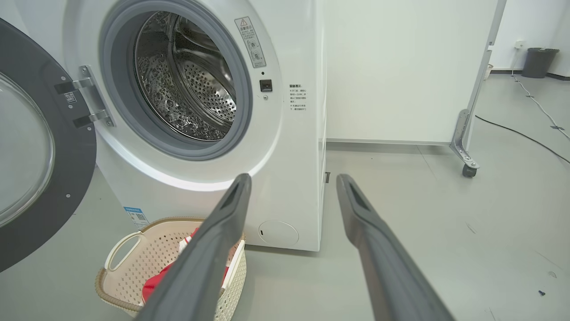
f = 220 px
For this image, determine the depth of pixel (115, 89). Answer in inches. Maybe 17.7in.
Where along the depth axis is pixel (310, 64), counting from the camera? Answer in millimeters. It's 335mm away.
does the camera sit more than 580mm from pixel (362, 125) Yes
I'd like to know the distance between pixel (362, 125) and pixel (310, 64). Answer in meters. About 0.736m, straight-line.
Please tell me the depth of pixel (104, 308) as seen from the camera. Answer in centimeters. Roughly 51.5cm.
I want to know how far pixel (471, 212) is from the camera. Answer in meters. That's 0.691m.
